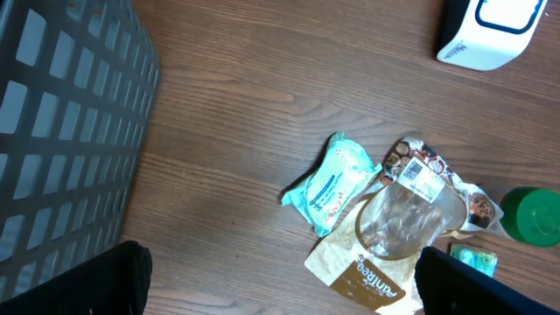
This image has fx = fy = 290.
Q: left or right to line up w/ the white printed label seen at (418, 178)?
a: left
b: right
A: b
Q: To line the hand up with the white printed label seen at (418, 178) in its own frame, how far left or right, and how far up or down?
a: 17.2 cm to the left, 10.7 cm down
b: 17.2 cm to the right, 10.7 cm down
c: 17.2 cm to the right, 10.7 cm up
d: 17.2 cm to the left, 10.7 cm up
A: b
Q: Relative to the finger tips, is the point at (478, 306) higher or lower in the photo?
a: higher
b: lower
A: b
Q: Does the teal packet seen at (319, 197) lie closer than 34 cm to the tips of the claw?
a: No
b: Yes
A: b
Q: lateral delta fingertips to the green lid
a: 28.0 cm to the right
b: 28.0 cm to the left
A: a
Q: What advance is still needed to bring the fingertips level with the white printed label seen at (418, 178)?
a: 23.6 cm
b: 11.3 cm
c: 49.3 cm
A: a
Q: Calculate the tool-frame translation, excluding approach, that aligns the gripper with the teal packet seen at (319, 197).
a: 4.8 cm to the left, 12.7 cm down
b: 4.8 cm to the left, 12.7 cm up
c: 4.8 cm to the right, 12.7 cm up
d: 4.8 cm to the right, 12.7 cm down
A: d
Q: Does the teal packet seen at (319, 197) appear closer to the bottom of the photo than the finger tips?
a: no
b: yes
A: a
